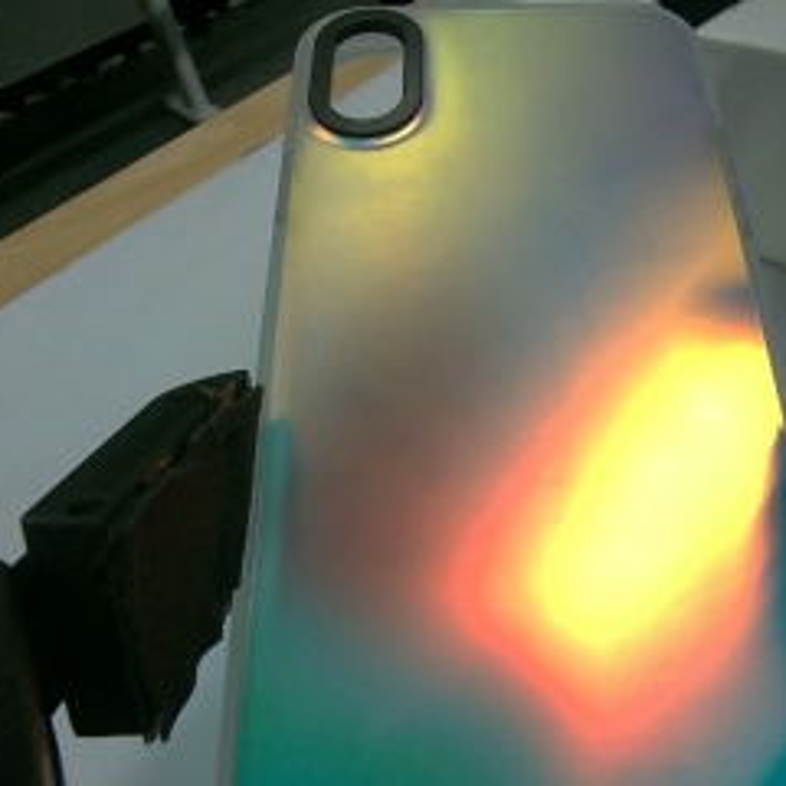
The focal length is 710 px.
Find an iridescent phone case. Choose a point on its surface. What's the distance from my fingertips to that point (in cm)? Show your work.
Where the fingertips would meet: pixel (522, 441), depth ~ 11.4 cm
Iridescent phone case: pixel (522, 407), depth ~ 8.4 cm
Ahead = object depth - fingertip depth = 8.4 - 11.4 = -3.0 cm
Right of the fingertips ~ -0.2 cm
Down from the fingertips ~ -0.6 cm
Straight-line distance = sqrt(ahead**2 + right**2 + down**2) = sqrt((-3.0)**2 + (-0.2)**2 + (-0.6)**2) = 3.1 cm
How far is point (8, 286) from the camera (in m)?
0.40
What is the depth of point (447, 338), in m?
0.09
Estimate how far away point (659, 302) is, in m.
0.09
